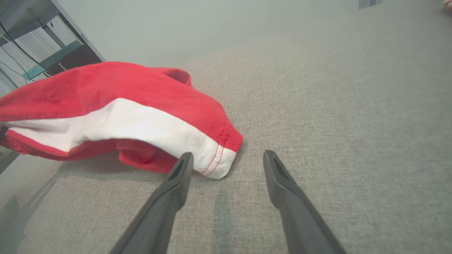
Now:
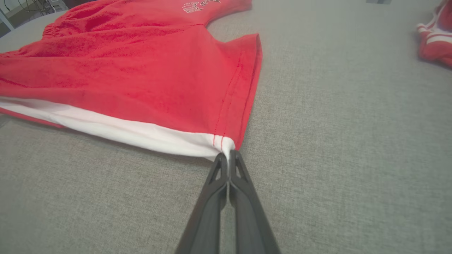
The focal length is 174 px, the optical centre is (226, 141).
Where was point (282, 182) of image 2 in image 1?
[413, 199]
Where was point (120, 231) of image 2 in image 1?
out of view
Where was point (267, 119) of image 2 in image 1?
[346, 130]
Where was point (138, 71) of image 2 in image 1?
hidden
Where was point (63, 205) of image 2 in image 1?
out of view
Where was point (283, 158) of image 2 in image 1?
[396, 168]
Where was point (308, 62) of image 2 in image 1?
[355, 65]
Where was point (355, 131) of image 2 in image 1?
out of view
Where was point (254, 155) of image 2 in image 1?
[356, 174]
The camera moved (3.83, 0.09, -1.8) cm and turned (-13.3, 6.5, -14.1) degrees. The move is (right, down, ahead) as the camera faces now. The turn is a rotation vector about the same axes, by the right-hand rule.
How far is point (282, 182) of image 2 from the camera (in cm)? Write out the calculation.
Match in image 1: (413, 199)
Lens distortion: too large to triangulate
Depth by eye: about 11.8 cm
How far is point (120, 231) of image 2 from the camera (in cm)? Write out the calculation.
Match in image 1: out of view, so can't triangulate
Depth by eye: about 12.2 cm
